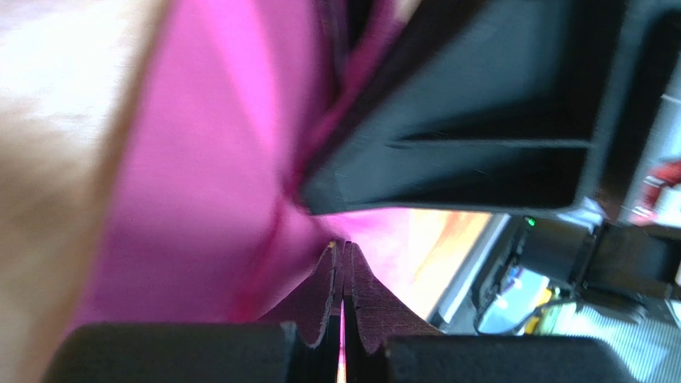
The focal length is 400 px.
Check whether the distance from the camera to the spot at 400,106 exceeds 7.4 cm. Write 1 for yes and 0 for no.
1
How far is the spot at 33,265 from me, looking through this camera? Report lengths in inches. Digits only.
3.0
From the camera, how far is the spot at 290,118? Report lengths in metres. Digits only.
0.118
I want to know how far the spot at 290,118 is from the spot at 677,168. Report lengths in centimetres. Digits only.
9.7
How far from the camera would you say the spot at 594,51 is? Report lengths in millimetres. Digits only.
83
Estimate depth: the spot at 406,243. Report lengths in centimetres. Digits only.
20.7
